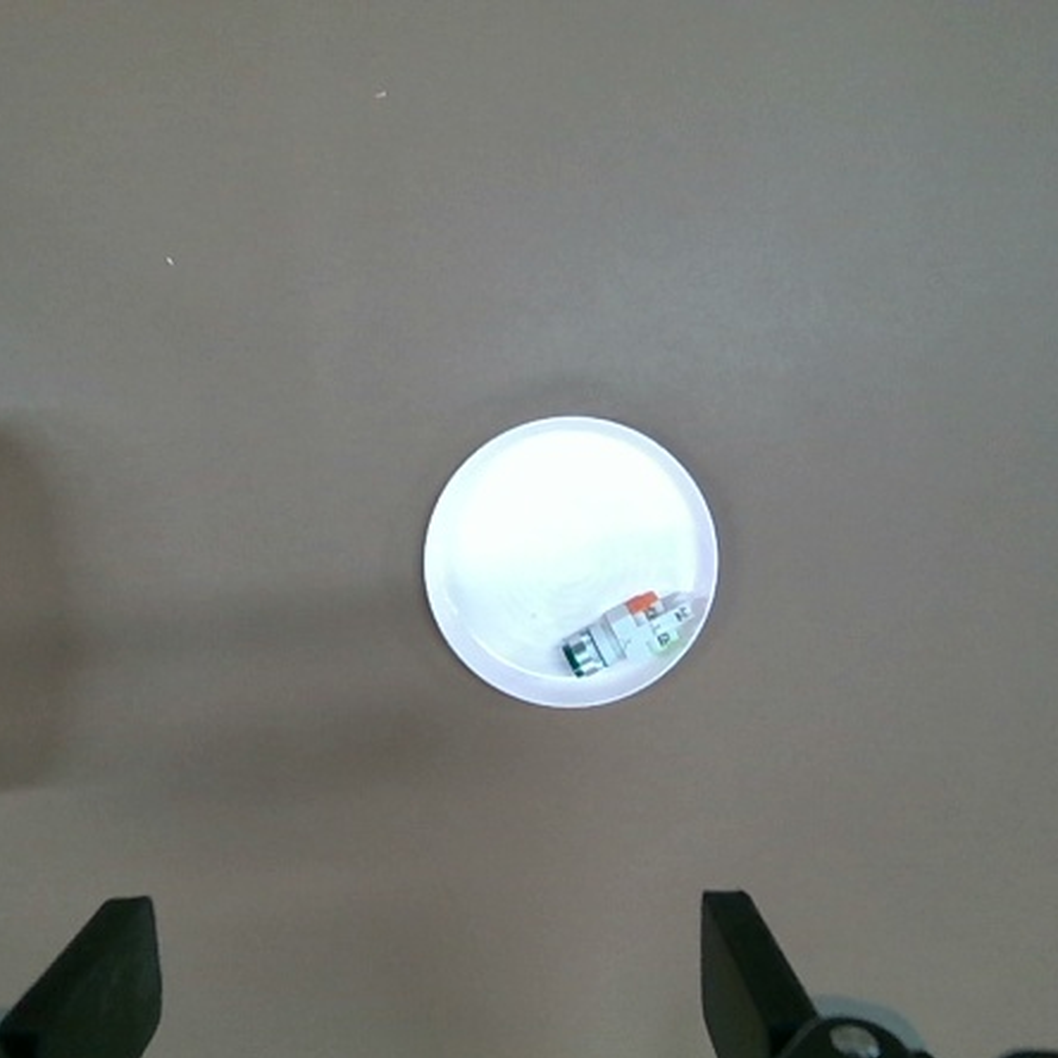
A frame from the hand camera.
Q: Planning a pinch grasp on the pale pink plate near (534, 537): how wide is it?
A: 18.0 centimeters
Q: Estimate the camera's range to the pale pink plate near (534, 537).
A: 57.5 centimeters
